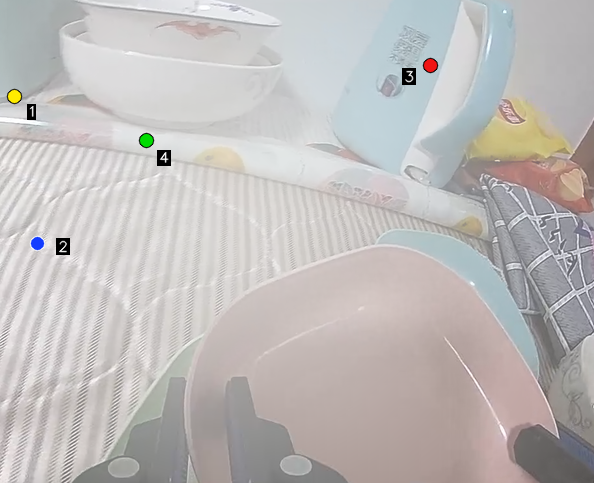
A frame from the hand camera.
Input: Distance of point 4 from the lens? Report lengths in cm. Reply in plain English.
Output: Point 4 lies at roughly 27.4 cm from the camera.
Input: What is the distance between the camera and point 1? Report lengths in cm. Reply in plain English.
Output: From where the picture was taken, point 1 is about 28.1 cm away.
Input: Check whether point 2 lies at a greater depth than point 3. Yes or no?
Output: no
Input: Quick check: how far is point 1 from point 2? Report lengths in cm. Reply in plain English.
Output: distance from point 1 to point 2 is roughly 19.0 cm
